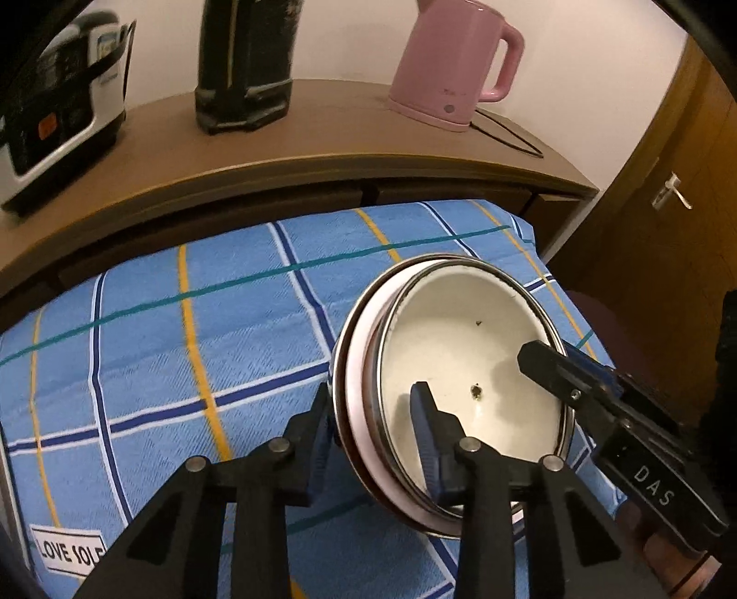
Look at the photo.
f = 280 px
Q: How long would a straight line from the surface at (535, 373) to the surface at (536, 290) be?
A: 16.5 cm
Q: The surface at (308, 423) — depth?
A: 8.6 cm
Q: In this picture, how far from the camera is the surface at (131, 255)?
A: 17.5 cm
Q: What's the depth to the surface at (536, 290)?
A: 25.2 cm
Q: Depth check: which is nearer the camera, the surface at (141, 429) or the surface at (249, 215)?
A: The surface at (141, 429)
